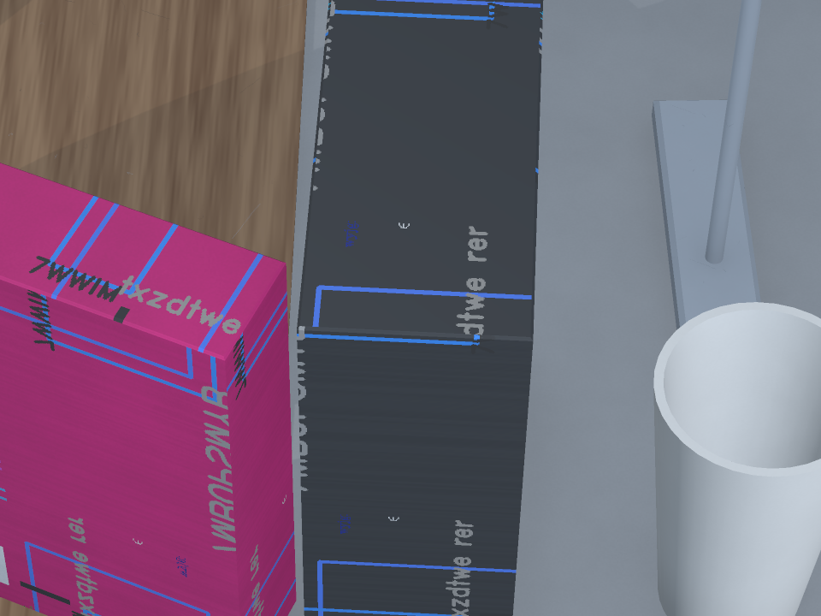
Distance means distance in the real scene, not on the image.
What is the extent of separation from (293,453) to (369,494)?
17.0 cm

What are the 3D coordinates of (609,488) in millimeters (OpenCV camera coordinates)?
(68, 62, 981)

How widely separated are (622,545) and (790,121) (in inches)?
8.29

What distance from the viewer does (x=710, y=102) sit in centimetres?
108.2

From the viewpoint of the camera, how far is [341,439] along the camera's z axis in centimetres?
80.2

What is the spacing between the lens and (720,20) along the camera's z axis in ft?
3.698

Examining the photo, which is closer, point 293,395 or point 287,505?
point 287,505

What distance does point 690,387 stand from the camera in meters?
0.904

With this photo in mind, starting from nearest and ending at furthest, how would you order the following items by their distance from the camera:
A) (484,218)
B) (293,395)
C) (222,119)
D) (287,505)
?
(484,218), (287,505), (293,395), (222,119)

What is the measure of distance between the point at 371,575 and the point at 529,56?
16.1cm

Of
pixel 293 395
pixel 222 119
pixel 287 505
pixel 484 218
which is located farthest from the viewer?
pixel 222 119

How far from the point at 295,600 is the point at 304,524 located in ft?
0.380

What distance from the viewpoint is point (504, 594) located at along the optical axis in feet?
2.811

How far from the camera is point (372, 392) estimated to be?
0.785 m

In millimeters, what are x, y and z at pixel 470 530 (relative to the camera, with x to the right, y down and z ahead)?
(18, 64, 832)

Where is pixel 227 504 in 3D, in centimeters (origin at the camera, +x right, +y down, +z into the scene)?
(-5.4, 5.8, 84.5)

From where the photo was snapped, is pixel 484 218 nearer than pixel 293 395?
Yes

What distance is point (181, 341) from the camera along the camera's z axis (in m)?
0.795

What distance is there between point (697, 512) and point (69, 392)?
0.196 metres

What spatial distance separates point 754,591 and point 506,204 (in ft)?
0.601

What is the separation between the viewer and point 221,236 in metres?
1.049

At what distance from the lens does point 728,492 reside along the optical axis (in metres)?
0.861

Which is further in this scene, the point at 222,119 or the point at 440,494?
the point at 222,119
